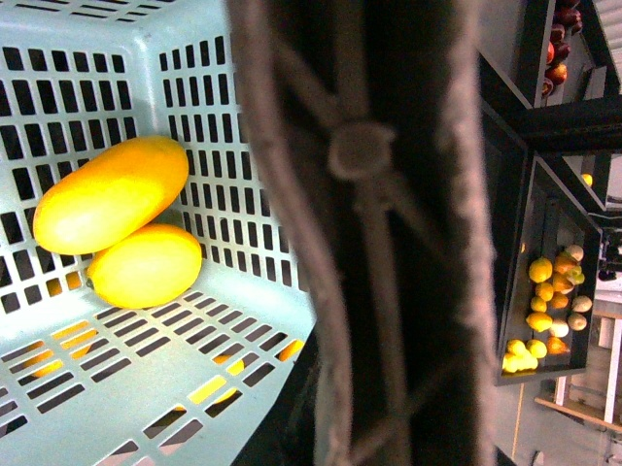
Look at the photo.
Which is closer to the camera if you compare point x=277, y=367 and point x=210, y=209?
Point x=277, y=367
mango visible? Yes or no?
Yes
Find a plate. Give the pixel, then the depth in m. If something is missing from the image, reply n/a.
n/a
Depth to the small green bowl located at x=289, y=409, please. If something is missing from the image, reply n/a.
n/a
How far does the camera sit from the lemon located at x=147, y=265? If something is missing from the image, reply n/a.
0.28 m
